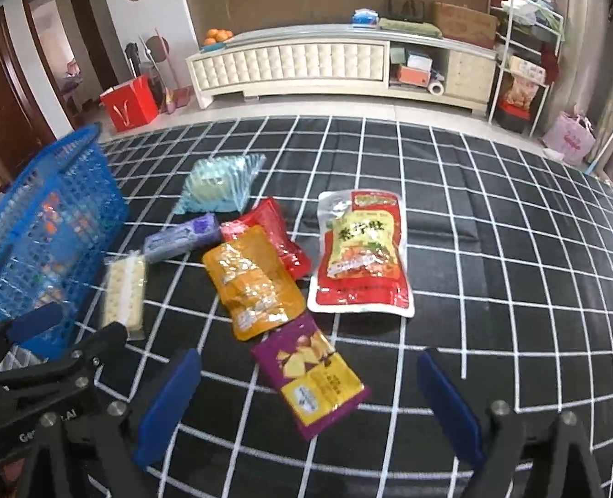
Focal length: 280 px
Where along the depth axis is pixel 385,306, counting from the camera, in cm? The camera is 19.2 centimetres from pixel 385,306.
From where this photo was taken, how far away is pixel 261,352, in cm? 18.7 centimetres.
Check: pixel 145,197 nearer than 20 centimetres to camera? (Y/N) N
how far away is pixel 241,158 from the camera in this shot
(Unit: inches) The camera is 11.5 inches from pixel 241,158.
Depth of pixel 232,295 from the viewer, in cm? Roughly 21.7 centimetres from the viewpoint.
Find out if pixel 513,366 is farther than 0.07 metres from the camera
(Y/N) Y
